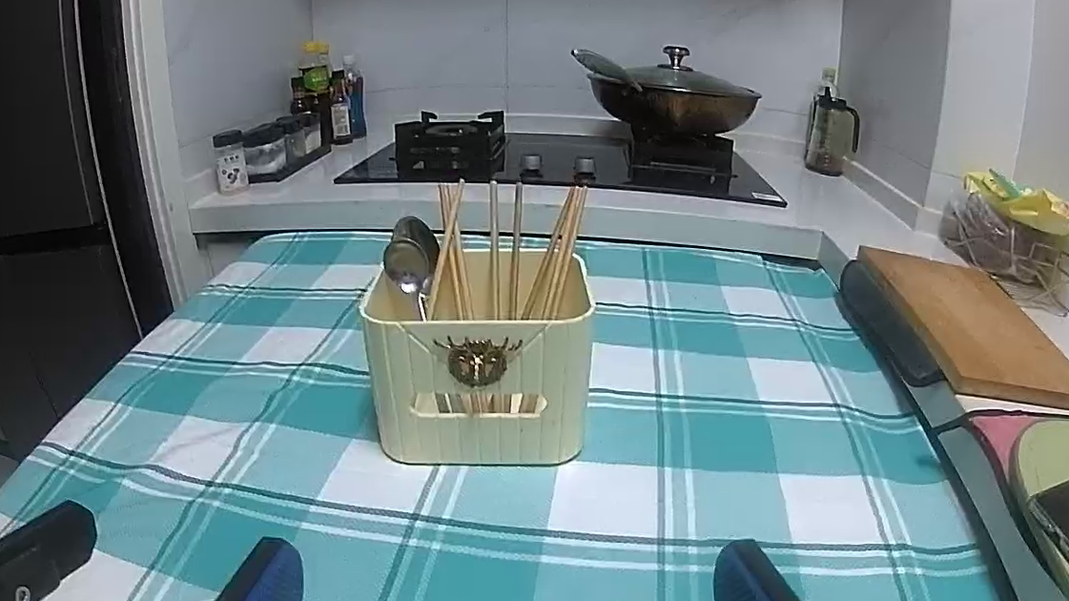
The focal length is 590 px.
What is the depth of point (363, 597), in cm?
34.9
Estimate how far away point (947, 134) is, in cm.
70.5
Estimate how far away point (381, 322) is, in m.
0.386
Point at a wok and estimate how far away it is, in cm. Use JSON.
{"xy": [670, 99], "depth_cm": 86.9}
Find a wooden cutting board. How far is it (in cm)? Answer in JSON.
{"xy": [983, 341], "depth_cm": 45.4}
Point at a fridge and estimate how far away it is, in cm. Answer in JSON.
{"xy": [30, 228], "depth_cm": 90.6}
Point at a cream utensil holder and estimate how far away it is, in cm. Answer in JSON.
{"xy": [544, 383], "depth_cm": 41.0}
